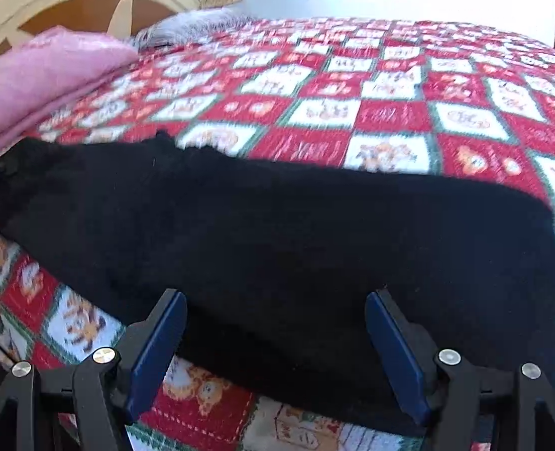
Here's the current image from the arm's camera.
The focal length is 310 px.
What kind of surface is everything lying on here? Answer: It looks like a bed with a red and white checkered cover printed with teddy bears.
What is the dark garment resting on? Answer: It is lying on top of the patterned bedspread.
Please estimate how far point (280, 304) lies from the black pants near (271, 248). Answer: Approximately 3.4 cm.
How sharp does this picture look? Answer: Slightly soft and blurry
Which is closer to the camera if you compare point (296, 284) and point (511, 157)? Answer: Point (296, 284) is nearer.
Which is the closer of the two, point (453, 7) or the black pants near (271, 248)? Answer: I'd say the black pants near (271, 248).
